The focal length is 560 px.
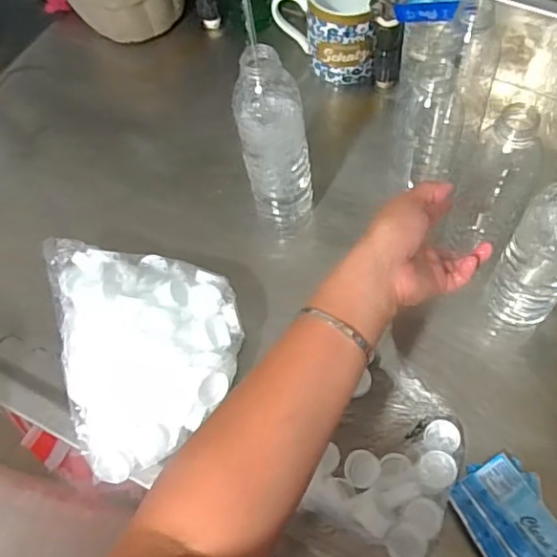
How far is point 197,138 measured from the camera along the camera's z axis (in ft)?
2.825

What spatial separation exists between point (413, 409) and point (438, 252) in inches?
5.94

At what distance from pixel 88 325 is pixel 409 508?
31.9cm

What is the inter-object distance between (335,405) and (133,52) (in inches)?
25.27

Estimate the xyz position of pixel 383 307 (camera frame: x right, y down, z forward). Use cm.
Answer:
(7.4, 2.0, 38.4)

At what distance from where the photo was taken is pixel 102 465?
0.480m

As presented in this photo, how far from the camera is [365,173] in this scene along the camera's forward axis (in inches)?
28.59

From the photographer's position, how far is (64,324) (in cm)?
52.8

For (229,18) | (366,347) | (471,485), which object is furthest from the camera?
(229,18)

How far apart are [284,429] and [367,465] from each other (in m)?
0.176

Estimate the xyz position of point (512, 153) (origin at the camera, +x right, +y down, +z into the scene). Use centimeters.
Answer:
(29.0, -15.4, 67.5)

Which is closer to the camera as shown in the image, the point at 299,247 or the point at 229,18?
the point at 299,247

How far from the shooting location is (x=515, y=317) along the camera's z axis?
510 millimetres

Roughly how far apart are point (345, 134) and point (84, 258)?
0.354m

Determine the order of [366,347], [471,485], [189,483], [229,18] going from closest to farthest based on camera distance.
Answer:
[189,483], [366,347], [471,485], [229,18]

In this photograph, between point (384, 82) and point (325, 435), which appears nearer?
point (325, 435)

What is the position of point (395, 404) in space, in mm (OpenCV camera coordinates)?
(110, 119, 513)

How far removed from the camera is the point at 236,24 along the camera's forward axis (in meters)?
0.774

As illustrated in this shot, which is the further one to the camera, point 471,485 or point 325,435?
point 471,485

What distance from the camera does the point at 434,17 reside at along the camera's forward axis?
1.766ft

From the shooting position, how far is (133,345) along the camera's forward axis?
50.0cm

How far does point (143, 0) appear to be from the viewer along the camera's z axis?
0.717 metres

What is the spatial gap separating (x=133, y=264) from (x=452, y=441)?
34.4 cm
